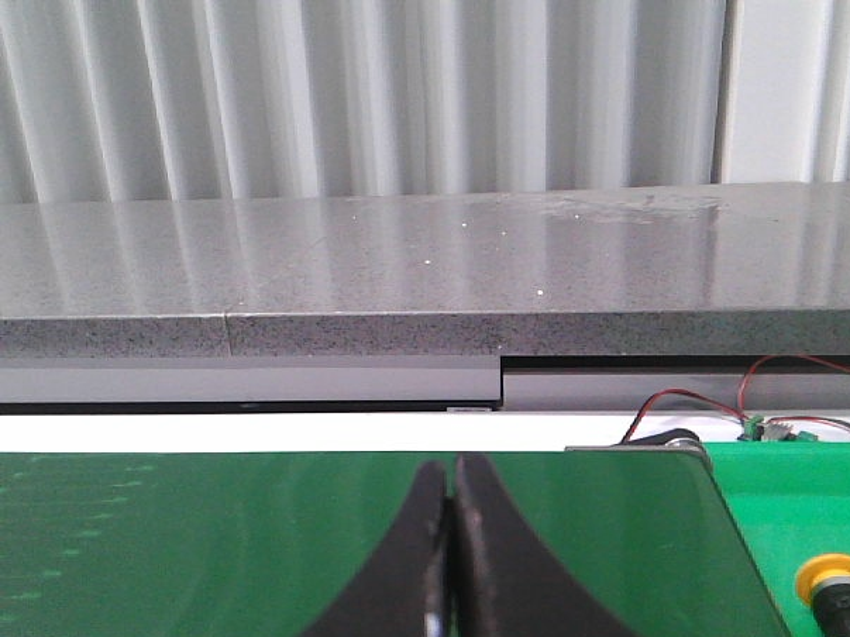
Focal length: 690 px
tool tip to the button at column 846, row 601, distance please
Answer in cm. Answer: 30.2 cm
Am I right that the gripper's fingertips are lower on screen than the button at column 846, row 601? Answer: no
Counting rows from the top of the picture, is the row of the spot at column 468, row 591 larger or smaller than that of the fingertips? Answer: larger
